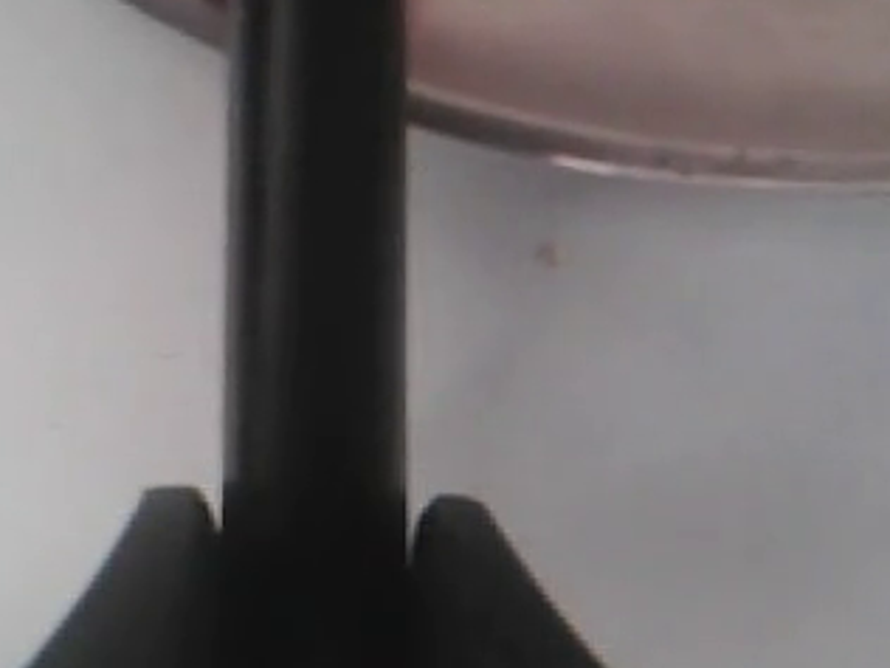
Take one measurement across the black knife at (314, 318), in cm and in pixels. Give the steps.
Physical size: about 1.5 cm
Opposite edges: (226, 318), (404, 318)
Size in pixels = 404 - 226 = 178 px
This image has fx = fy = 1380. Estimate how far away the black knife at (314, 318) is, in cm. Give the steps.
Depth = focal length * physical size / size in pixels = 1380 * 1.5 / 178 = 11.6 cm
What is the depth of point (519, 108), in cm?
13.0
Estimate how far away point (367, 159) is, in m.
0.113
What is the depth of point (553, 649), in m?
0.090
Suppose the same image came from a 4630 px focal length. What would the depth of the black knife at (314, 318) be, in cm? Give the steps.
Depth = focal length * physical size / size in pixels = 4630 * 1.5 / 178 = 39.0 cm
